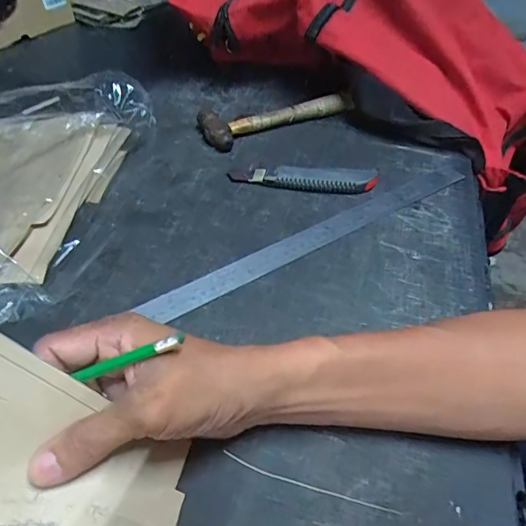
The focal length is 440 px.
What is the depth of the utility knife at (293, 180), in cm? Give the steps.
Edges: (227, 175), (377, 183)
Physical span parallel to the image plane ≈ 16.8 cm
Apparent span = √((377 − 227)² + (183 − 175)²) = 150 px
Distance = focal length × physical span ÷ apparent span = 440 × 16.8 ÷ 150 = 49.3 cm
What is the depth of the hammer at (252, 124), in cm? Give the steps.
Edges: (197, 125), (353, 106)
Physical span parallel to the image plane ≈ 20.6 cm
Apparent span = √((353 − 197)² + (125 − 106)²) = 157 px
Distance = focal length × physical span ÷ apparent span = 440 × 20.6 ÷ 157 = 57.7 cm
